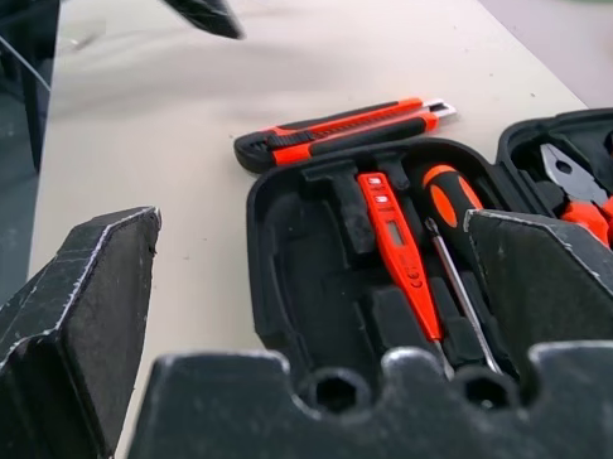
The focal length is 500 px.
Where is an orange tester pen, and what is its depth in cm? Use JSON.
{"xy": [396, 242], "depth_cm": 25.8}
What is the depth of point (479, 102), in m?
0.365
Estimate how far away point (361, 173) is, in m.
0.297
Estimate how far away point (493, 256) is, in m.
0.092
